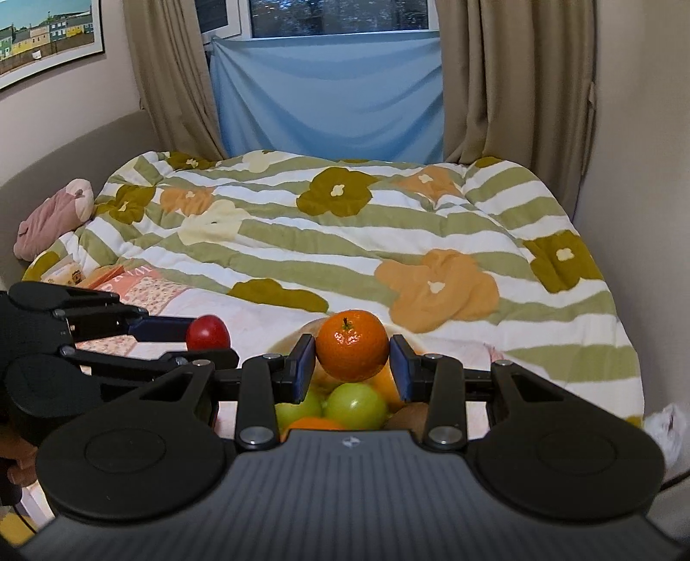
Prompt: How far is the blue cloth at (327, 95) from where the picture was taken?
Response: 1347 mm

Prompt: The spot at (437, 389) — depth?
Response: 78 mm

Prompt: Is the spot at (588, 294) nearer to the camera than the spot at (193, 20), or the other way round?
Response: the spot at (588, 294)

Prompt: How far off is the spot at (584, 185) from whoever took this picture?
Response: 1049 mm

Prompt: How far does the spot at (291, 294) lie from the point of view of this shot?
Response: 702 mm

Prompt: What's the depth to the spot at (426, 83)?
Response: 1213 mm

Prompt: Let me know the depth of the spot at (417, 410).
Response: 246 mm

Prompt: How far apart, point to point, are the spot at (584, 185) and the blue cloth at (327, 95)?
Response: 1208 mm

